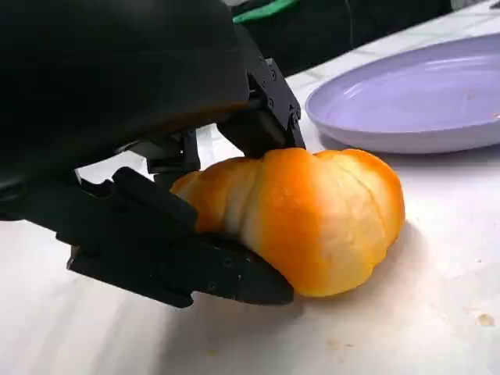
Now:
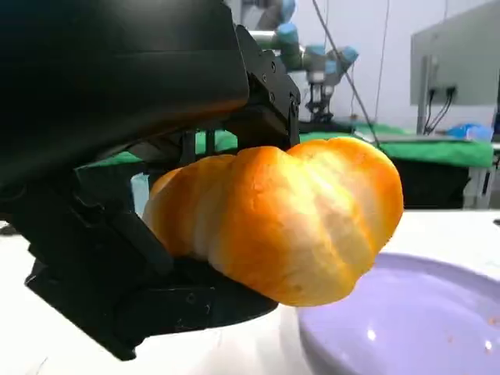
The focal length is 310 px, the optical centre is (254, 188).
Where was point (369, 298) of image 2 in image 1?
[388, 98]
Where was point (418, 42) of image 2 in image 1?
out of view
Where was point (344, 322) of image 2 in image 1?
[370, 122]
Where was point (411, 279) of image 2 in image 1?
[426, 70]
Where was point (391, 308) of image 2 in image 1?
[414, 98]
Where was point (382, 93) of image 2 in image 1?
out of view
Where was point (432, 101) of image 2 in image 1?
out of view
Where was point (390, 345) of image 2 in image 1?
[421, 122]
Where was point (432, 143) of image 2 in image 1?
out of view
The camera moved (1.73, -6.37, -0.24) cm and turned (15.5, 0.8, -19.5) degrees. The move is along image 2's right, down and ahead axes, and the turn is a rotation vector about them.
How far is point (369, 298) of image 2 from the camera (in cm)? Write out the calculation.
Match in image 1: (388, 98)
Lens distortion: small
With the camera's turn undone = (388, 98) rotated by (-15.5, -0.8, 19.5) degrees = (388, 230)
Disparity in y = 230 − 298 = -68 px
Pixels from centre = 230 − 188 = 42 px
Depth = (focal length × move down − pixels from centre × move ahead) ÷ disparity = (310 × (-6.37) − 42 × (-0.24)) ÷ (-68) = (-1974.7 − (-10.08)) ÷ (-68) = -1964.62 ÷ (-68) = 28.9 cm
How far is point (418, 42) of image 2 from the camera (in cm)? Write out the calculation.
Match in image 1: out of view, so can't triangulate
Depth ≈ 143.3 cm
